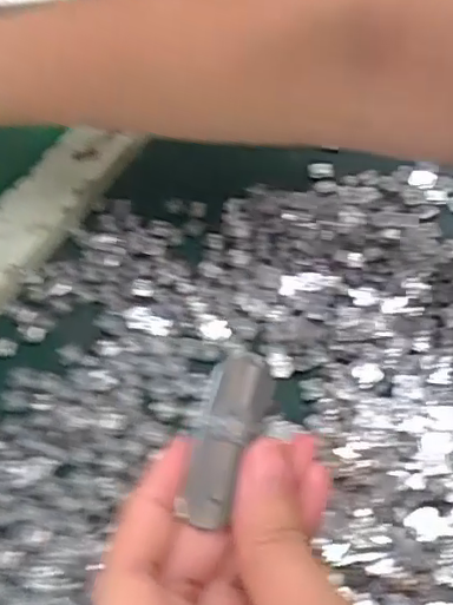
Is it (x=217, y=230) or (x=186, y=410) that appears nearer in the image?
(x=186, y=410)

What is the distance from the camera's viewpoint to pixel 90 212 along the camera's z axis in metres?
0.38

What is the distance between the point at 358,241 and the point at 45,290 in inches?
6.22

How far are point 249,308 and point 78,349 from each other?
82mm

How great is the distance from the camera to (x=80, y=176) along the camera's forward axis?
394mm

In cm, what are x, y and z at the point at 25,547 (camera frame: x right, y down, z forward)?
(-7.8, 9.5, 28.3)

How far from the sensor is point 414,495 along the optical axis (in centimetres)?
27.0

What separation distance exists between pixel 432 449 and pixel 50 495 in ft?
0.51

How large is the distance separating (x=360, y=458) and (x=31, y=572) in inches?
5.29

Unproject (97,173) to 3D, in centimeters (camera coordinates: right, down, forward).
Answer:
(-7.3, -7.3, 39.2)

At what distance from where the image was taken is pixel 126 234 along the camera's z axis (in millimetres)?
363

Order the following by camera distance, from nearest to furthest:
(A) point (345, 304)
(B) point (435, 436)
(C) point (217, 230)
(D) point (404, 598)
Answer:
(D) point (404, 598)
(B) point (435, 436)
(A) point (345, 304)
(C) point (217, 230)

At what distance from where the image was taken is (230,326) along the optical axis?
325mm

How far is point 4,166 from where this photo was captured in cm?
44.3

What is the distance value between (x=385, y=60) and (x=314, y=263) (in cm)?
11.3

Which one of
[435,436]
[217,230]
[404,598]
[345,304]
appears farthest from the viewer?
[217,230]

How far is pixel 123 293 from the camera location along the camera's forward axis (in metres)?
0.34

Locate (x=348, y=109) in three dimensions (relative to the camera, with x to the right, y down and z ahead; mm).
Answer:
(49, -78, 270)

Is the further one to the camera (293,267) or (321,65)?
(293,267)

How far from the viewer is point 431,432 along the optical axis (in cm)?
28.3

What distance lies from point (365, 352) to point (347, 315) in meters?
0.02

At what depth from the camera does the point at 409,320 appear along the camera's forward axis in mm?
313
